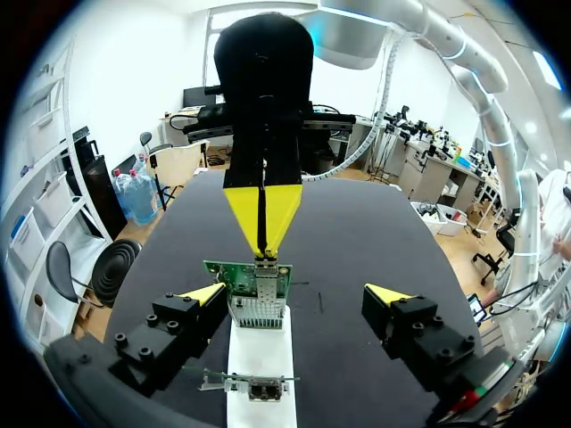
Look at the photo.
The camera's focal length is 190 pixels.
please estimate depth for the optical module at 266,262 0.12 metres
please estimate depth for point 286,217 0.11 metres
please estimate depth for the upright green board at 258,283 0.14 metres
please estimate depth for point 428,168 1.40 metres
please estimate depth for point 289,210 0.11 metres
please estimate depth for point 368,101 2.27 metres
